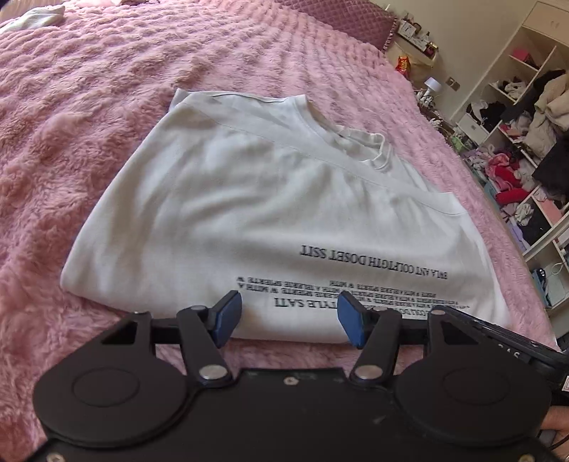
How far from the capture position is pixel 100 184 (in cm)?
16.7

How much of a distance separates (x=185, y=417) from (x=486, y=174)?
2.511m

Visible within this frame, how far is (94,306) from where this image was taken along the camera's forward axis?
0.126m

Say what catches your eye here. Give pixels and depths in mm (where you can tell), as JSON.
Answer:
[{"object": "white T-shirt", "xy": [270, 198]}, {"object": "pink fluffy blanket", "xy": [89, 106], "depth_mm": 199}]

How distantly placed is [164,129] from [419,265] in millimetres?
271

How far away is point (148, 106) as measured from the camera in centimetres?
23.9

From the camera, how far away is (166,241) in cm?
16.3

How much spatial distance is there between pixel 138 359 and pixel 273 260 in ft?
0.438

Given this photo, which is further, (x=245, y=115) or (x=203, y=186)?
(x=245, y=115)

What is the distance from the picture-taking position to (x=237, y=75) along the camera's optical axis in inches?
15.69

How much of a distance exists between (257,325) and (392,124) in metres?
0.591

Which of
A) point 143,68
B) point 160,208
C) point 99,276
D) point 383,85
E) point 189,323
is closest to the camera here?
point 189,323

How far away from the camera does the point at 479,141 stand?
1970 millimetres

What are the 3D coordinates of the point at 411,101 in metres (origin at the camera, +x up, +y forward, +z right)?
(0.674, 1.159, 0.611)

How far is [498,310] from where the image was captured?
25.0 cm

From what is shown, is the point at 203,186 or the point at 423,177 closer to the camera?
the point at 203,186

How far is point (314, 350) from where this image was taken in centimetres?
17.2

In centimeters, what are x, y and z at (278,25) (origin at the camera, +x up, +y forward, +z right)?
(105.4, 105.9, -7.3)
